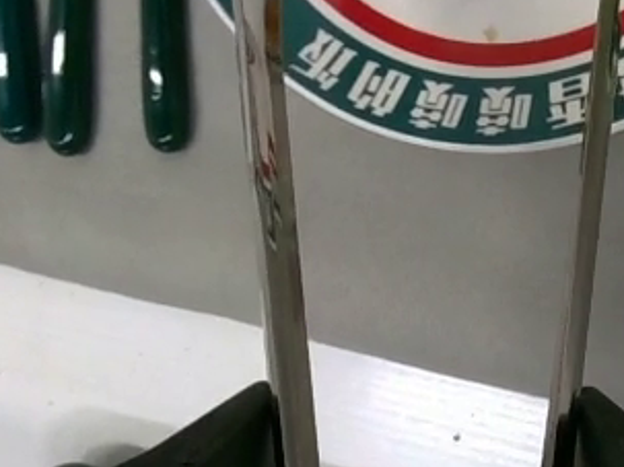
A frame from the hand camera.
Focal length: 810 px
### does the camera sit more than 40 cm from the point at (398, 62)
No

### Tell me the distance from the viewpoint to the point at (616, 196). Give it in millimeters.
The point at (616, 196) sits about 206 mm away.

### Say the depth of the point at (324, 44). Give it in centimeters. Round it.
It's about 23 cm away.

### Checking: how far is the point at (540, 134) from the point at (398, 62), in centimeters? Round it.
The distance is about 5 cm.

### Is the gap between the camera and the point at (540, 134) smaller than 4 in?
No

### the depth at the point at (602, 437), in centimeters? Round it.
Close to 11 cm.

